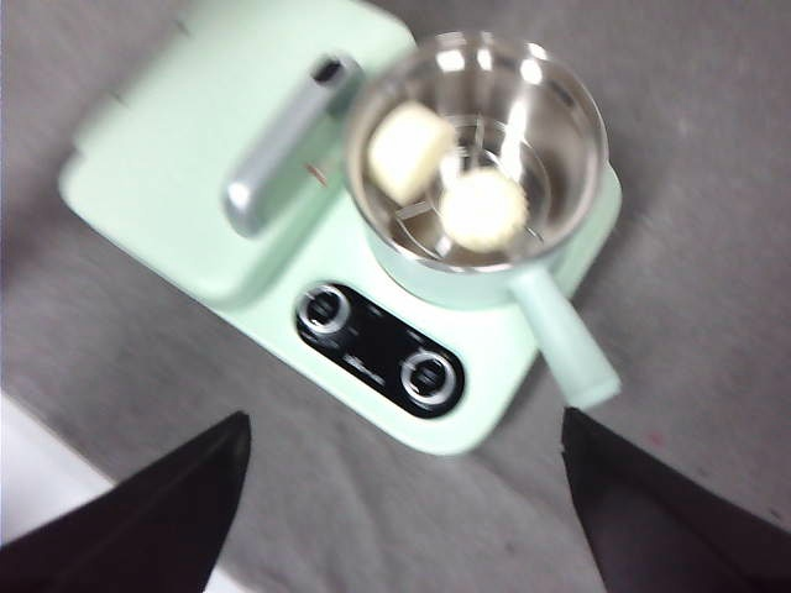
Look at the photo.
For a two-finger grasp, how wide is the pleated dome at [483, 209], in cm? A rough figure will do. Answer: About 6 centimeters, judging by the image.
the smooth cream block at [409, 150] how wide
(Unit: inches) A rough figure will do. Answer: Close to 2 inches.
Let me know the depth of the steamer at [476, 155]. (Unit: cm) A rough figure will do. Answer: The steamer at [476, 155] sits about 38 centimeters away.
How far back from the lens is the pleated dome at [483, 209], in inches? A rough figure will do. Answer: The camera is 13 inches from the pleated dome at [483, 209].
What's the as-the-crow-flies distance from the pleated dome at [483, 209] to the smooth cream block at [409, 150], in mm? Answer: Around 60 millimeters.
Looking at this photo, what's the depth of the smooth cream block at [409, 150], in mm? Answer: The camera is 349 millimeters from the smooth cream block at [409, 150].
